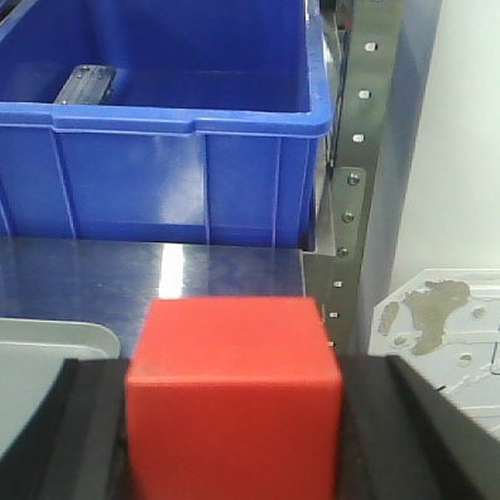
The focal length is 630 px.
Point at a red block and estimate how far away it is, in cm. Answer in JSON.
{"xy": [235, 376], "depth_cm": 9.0}
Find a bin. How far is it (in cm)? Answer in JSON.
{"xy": [196, 149], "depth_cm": 55.1}
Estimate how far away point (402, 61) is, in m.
0.815
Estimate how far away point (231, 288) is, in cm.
54.6
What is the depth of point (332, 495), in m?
0.101
